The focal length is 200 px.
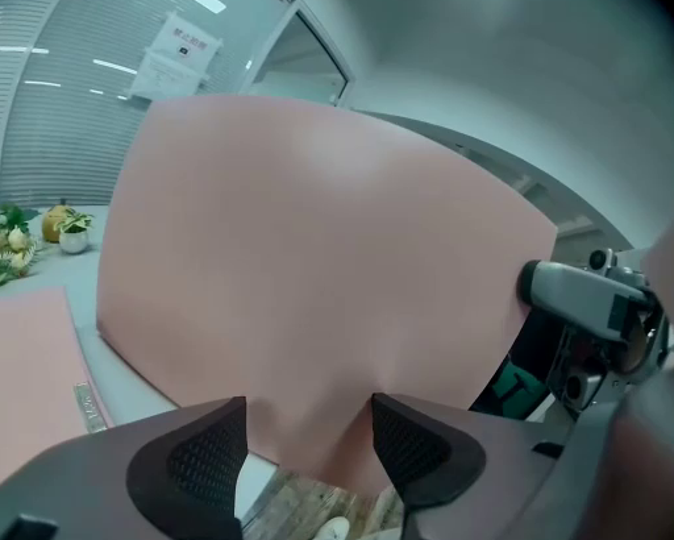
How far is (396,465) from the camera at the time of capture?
5.7 cm

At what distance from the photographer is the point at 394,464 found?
5.9 cm

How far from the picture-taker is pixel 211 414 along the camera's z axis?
0.06m

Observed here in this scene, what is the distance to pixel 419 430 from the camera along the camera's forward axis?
5.3 cm

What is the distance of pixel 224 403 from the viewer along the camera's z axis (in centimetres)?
6.8

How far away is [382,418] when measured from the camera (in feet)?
0.26

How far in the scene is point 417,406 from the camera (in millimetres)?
71
